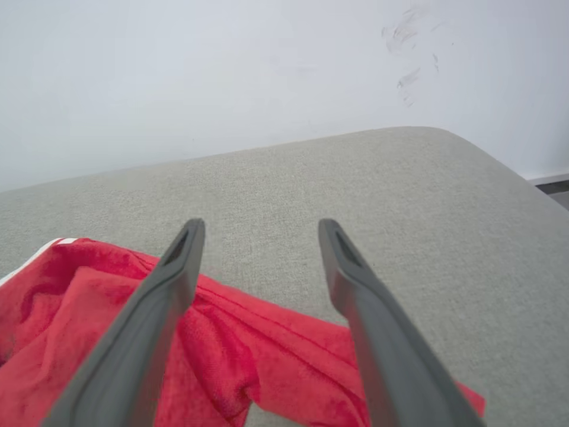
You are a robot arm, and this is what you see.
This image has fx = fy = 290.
How far does point (x=503, y=319) lie from the point of view of this shot (centimeters)?
21.0 cm
How far does point (x=512, y=41) lie from the point of view of this shot (centimeters)?
56.6 cm
How far does point (x=194, y=175) lie from the point of view of this shot (centimeters)?
39.2 cm
How far does point (x=477, y=42) lie from the point of view of this shot (centimeters)?
55.8 cm
How far does point (x=479, y=239) lie from the point of view of this shot (centimeters)?
26.7 cm
